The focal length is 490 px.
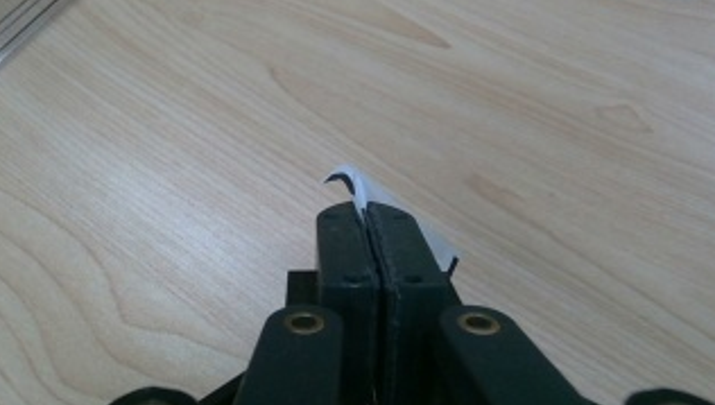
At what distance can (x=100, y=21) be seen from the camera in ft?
0.680

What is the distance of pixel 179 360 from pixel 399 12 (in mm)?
167

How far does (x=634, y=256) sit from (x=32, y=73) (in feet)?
0.786

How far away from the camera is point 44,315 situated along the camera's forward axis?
15.1cm

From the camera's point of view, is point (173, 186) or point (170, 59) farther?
point (170, 59)

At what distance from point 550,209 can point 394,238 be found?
106 mm

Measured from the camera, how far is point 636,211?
181 millimetres

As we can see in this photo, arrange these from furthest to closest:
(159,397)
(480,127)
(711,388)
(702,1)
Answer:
(702,1)
(480,127)
(711,388)
(159,397)

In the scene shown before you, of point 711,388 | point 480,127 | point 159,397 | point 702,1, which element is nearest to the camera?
point 159,397

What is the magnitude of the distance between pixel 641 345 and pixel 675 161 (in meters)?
0.073

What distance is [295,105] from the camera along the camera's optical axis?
19.3cm

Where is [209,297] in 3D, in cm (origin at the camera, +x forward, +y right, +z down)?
(15.7, -4.9, 3.1)

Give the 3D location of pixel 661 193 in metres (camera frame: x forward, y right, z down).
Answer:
(0.185, 0.109, -0.003)

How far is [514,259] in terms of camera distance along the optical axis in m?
0.170

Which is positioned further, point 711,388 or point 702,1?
point 702,1

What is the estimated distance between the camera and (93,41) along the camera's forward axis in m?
0.202

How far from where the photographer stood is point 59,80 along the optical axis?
19.2 centimetres

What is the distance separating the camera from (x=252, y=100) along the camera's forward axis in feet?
0.633

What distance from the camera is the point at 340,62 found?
0.204 m

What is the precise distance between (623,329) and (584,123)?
0.079 m

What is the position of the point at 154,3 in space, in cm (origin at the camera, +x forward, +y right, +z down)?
(21.3, -9.0, -8.9)

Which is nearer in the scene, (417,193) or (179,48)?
(417,193)

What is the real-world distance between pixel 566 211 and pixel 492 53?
0.074 m
